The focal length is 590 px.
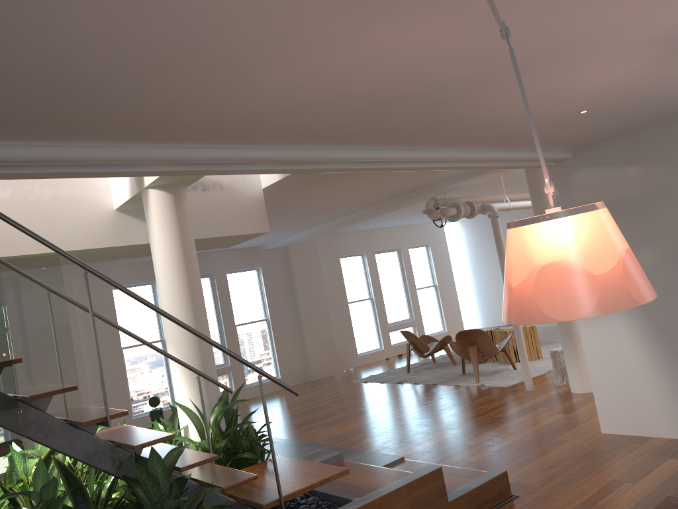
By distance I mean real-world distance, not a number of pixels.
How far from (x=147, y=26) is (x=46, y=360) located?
12.2ft

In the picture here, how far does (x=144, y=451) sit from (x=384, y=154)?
2.23m

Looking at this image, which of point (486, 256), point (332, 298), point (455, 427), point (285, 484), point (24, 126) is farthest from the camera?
point (486, 256)

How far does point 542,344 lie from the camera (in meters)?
10.4

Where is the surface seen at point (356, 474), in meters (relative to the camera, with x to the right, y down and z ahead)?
(0.12, 1.50, 3.99)

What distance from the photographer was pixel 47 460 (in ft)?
10.9

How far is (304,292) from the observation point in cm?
1153

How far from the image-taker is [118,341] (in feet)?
30.7

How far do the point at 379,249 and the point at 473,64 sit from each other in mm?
10736

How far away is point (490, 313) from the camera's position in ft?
46.7

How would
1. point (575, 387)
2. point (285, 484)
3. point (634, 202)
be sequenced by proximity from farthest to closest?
point (575, 387)
point (634, 202)
point (285, 484)

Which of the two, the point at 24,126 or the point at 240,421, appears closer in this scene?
the point at 24,126

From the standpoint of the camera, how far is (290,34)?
182 cm

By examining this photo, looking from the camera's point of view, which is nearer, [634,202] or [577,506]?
[577,506]

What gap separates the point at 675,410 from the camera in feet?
14.5

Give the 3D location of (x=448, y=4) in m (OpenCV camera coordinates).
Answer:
(0.34, -0.77, 1.82)

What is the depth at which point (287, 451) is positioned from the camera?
4748 mm

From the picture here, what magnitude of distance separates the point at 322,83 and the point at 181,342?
261 centimetres

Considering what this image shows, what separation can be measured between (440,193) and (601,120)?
4.02 meters

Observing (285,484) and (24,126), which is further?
(285,484)

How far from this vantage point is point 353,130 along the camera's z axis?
303 cm

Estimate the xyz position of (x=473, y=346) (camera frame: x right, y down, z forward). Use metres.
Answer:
(1.86, 1.27, 8.13)

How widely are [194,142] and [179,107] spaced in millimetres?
480
